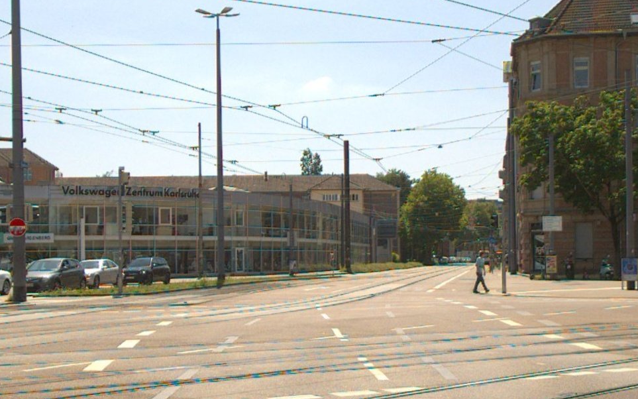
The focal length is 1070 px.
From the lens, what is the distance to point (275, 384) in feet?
38.9

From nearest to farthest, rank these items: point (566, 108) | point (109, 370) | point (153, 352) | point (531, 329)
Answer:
point (109, 370) < point (153, 352) < point (531, 329) < point (566, 108)

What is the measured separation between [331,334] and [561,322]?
18.5 feet

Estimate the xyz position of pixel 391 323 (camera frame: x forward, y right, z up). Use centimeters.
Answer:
(2223, 150, -247)

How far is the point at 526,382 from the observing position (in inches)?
468

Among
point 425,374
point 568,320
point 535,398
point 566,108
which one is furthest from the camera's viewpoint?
point 566,108

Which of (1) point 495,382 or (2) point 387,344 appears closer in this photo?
(1) point 495,382

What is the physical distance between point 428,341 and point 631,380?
6.20 metres

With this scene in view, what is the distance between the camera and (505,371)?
13.0 metres

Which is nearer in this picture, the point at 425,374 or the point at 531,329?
the point at 425,374

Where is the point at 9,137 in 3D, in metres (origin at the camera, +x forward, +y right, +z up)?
(36.46, -10.63, 2.04)

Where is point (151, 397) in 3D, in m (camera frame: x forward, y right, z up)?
(10.87, -1.72, -1.93)

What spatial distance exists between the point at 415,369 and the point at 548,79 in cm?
6246

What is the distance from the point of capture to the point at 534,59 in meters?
74.3

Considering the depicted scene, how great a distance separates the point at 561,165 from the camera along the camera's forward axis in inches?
2581

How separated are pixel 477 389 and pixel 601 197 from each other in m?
63.5

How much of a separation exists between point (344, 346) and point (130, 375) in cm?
482

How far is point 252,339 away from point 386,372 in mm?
6256

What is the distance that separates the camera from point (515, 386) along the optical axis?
11425 mm

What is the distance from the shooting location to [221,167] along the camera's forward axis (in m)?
58.6

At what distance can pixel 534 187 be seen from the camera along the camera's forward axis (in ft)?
216

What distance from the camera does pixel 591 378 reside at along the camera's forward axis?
480 inches
